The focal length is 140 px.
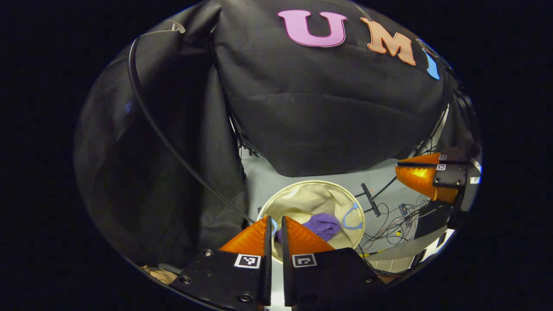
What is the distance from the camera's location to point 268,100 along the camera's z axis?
0.534m

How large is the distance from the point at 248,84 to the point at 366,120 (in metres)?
0.572

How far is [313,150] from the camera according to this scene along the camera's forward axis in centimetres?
68.1

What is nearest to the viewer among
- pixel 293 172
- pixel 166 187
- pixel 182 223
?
pixel 166 187

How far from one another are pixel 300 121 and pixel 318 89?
18.2cm

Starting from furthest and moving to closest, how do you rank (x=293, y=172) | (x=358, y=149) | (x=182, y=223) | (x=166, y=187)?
(x=293, y=172) > (x=358, y=149) > (x=182, y=223) > (x=166, y=187)

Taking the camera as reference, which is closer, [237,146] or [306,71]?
[306,71]

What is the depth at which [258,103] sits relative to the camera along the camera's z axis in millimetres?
545

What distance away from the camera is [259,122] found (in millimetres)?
599

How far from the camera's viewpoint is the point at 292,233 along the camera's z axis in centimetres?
11.2

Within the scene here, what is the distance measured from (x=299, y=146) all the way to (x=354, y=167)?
381 mm

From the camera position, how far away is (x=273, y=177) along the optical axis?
0.775 m

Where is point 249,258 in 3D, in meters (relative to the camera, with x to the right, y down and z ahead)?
(-0.018, 0.076, 0.065)

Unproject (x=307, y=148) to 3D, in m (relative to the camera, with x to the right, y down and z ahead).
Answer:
(0.156, -0.046, 0.671)

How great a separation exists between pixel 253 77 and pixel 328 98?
334 millimetres

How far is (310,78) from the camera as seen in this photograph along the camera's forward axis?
466mm

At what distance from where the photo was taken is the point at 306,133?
618 mm

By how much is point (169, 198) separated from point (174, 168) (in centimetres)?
12.8

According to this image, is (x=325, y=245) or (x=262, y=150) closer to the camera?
(x=325, y=245)

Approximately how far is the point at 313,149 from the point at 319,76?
398 mm

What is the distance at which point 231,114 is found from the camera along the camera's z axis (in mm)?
610

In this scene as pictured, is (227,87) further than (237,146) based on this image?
No

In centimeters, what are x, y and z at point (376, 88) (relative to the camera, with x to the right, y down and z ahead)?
(46.7, -36.3, 43.5)
